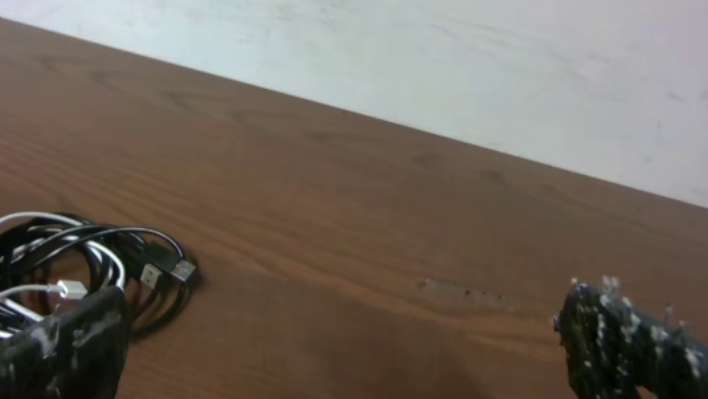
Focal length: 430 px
Is the small white plug @ (x=70, y=288) leftwards compared to the claw? -> Yes.
How far ahead along the tool axis is the small white plug @ (x=70, y=288) from the TCP? -> About 138 mm, forward only.
